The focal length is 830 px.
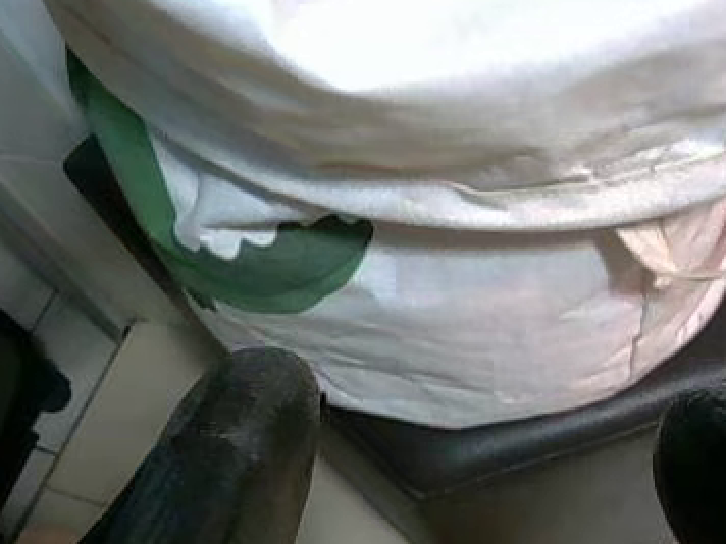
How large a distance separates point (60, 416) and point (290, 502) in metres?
0.867

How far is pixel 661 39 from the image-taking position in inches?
8.85

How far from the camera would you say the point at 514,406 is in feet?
1.265

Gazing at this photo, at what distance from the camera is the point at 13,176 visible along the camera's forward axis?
2.634 ft

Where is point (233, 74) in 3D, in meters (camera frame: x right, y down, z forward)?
(-0.036, -0.056, 0.244)

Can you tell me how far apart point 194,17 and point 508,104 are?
0.088 m

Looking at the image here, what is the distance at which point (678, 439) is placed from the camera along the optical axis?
0.094 meters

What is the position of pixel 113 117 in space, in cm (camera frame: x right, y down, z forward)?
(-9.2, -5.6, 31.9)

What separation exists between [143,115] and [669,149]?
176mm

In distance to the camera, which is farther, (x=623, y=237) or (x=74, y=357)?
(x=74, y=357)

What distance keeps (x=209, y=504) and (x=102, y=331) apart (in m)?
0.896

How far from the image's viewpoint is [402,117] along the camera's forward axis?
0.786 feet

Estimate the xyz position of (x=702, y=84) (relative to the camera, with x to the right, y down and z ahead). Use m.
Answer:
(0.098, -0.054, 0.236)

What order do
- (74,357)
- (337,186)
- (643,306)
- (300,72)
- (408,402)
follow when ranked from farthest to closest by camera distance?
1. (74,357)
2. (408,402)
3. (643,306)
4. (337,186)
5. (300,72)

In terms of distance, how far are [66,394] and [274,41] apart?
2.489 ft

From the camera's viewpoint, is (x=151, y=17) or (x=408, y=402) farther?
(x=408, y=402)

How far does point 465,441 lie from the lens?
0.409 m

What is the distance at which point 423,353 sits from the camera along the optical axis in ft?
1.168

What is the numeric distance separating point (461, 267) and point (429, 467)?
150 mm

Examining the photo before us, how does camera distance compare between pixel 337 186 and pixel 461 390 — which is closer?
pixel 337 186

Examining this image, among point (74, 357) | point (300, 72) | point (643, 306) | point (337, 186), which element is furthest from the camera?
point (74, 357)

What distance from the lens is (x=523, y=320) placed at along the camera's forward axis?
331mm

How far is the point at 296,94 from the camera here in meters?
0.241
